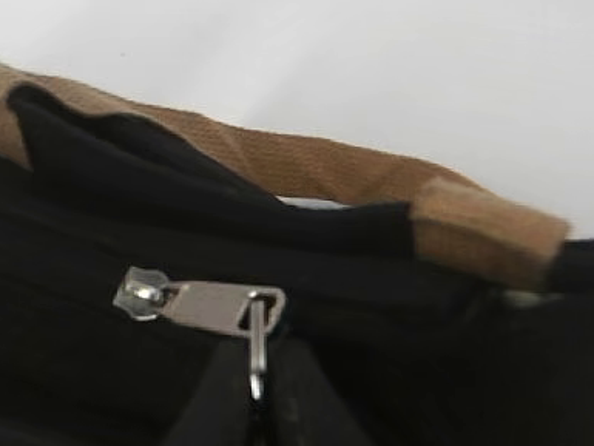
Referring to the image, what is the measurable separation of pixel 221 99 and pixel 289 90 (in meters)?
0.034

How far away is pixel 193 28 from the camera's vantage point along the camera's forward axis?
39.0 cm

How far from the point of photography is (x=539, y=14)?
1.094 feet

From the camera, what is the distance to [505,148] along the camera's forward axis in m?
0.314

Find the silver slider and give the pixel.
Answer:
(199,306)

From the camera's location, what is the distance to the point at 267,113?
355 mm

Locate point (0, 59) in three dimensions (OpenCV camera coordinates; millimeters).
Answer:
(-165, -91, 423)

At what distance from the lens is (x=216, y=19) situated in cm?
38.9

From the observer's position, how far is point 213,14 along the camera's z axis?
0.390 meters

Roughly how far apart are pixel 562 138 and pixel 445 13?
0.271 ft

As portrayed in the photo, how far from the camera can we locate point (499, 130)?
31.8 centimetres

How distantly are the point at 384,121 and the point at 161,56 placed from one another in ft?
0.417

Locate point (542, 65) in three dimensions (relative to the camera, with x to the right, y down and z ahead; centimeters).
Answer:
(10.2, -6.6, 32.4)

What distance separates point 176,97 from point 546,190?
180mm

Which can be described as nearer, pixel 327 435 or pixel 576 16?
pixel 327 435

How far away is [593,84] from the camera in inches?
12.35

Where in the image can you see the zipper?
(142, 293)
